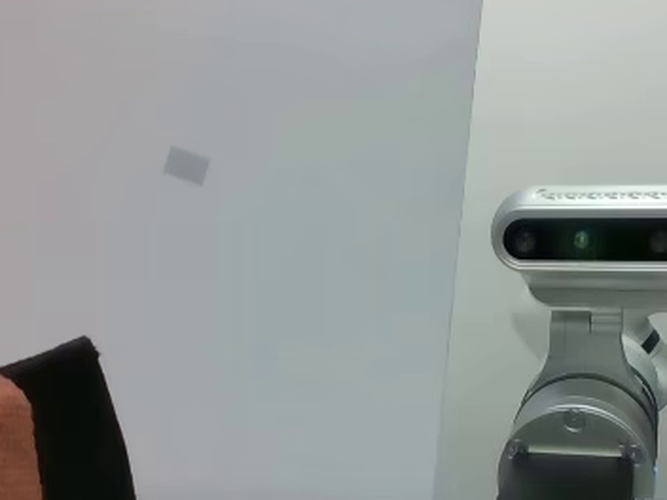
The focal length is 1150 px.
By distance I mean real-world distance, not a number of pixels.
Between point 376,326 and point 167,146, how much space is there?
0.202 metres

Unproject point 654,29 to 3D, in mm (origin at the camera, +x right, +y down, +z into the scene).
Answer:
(483, -332, 1748)

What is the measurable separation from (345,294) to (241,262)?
0.081m

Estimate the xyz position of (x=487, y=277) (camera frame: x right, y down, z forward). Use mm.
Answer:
(242, 43, 1796)

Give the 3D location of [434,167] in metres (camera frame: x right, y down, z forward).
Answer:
(0.073, -0.060, 0.838)

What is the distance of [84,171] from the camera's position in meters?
0.867

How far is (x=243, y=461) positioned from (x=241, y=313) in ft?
0.369

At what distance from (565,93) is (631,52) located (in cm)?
11.5

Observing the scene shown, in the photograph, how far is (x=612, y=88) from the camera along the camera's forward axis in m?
1.761

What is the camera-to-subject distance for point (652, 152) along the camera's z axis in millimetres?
1763

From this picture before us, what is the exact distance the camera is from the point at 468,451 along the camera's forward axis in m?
1.818

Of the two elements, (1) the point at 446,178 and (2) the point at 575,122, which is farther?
(2) the point at 575,122

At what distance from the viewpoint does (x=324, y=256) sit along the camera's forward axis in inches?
33.49

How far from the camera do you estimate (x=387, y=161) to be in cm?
84.1

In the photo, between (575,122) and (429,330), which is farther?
(575,122)

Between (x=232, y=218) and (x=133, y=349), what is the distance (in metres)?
0.124

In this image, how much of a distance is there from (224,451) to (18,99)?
11.83 inches

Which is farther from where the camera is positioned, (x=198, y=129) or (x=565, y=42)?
(x=565, y=42)

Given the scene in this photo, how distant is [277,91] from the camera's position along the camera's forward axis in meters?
0.848

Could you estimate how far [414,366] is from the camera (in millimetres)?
849

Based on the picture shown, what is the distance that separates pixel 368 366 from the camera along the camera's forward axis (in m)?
0.852
